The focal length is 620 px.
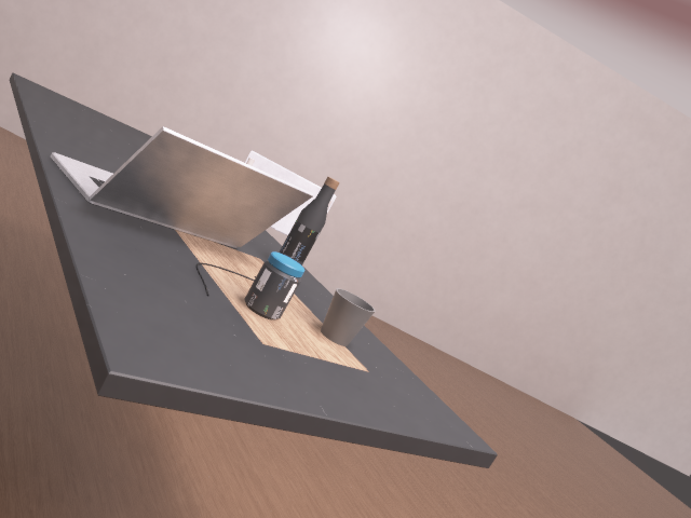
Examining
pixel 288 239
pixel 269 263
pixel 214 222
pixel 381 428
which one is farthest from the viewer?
pixel 288 239

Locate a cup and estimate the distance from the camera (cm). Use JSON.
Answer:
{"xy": [346, 317], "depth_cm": 106.0}

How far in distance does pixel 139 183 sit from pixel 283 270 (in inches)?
12.26

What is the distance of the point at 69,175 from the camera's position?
1.139 metres

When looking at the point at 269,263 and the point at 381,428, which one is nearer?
the point at 381,428

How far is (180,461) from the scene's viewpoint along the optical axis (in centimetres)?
182.3

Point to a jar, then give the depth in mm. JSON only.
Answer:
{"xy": [274, 286], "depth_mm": 980}

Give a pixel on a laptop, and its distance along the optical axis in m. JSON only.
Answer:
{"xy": [188, 190], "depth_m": 1.109}

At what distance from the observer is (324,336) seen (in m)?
1.080

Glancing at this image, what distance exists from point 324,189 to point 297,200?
0.129 meters

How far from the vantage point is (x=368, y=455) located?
256.1 cm

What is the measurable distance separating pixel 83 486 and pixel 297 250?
2.701 feet

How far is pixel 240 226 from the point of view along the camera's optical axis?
125.8 centimetres

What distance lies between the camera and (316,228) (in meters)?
1.341

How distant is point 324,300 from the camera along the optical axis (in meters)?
1.321

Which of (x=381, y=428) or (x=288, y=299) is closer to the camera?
(x=381, y=428)

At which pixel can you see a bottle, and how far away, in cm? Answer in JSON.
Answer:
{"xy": [309, 223], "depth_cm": 133.3}

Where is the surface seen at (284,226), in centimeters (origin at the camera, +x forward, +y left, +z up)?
(271.1, 27.0, 14.5)

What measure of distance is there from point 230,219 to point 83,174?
30.2 cm

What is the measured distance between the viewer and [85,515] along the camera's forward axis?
4.669 feet

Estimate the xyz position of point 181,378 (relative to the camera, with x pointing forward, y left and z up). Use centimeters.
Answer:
(65.8, 17.7, -12.9)
